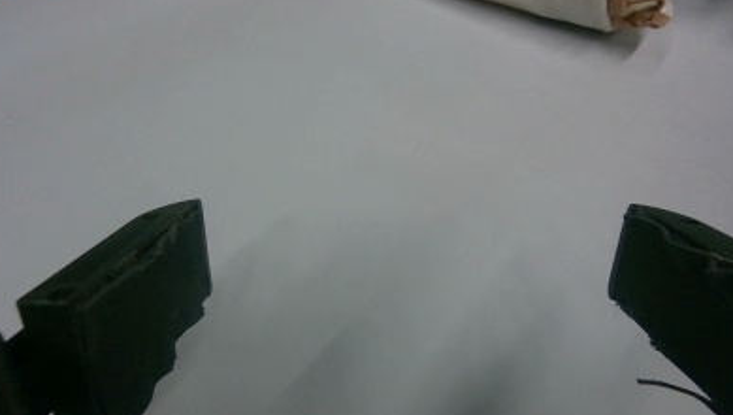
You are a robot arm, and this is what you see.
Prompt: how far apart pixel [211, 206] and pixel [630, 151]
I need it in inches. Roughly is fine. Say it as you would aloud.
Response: seven inches

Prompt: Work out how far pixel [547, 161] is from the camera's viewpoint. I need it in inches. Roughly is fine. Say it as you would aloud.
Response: seven inches

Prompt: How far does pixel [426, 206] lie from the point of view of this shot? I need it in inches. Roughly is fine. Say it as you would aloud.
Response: six inches

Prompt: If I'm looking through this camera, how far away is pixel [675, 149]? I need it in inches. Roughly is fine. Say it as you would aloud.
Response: seven inches

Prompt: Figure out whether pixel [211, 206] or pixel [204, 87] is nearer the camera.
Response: pixel [211, 206]

